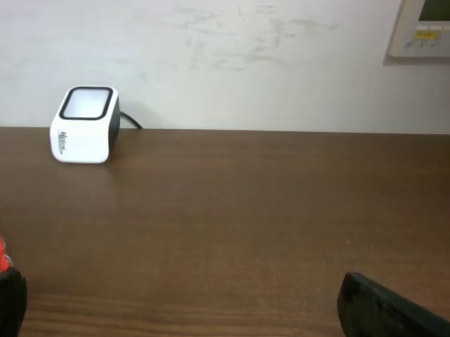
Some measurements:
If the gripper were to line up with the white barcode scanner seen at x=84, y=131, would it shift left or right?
Left.
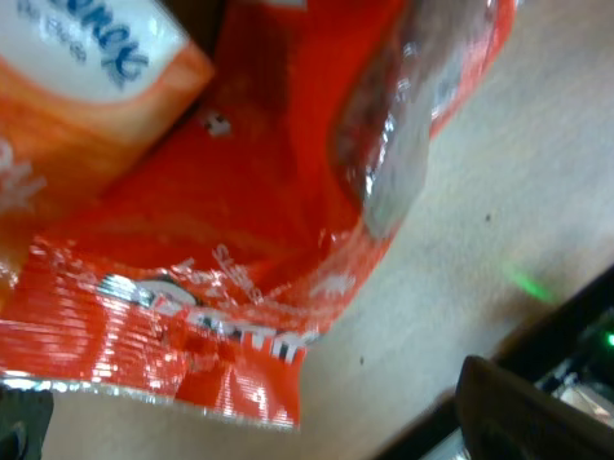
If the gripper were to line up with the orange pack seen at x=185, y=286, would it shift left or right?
Left.
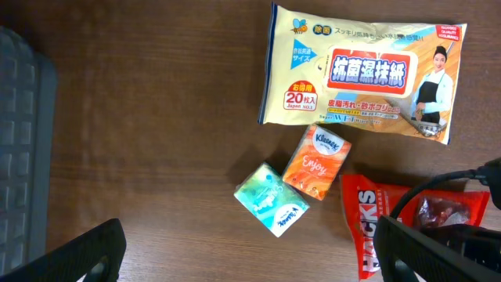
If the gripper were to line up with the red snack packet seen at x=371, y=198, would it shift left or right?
Right.
